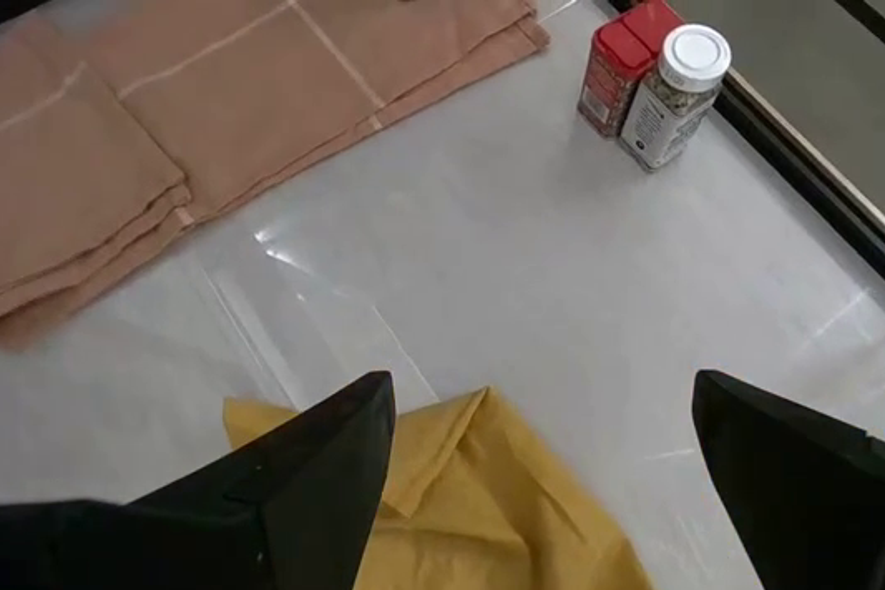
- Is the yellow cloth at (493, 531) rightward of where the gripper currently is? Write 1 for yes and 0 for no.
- 0
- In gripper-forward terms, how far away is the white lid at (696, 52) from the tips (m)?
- 0.288 metres
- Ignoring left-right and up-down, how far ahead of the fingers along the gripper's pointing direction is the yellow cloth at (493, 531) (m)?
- 0.173 metres
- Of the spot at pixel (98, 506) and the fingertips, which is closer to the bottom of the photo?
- the spot at pixel (98, 506)
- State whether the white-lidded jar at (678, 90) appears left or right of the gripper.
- right
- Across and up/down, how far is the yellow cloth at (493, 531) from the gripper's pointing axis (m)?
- left: 0.014 metres, down: 0.200 metres
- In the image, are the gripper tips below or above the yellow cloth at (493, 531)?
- above
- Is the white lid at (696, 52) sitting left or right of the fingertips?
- right
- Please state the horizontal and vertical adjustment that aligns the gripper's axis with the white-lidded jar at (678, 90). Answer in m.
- right: 0.109 metres, up: 0.061 metres
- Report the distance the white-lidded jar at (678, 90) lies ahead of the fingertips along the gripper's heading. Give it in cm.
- 29.1 centimetres
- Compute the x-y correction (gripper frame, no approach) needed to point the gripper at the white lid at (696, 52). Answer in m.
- right: 0.117 metres, up: 0.085 metres
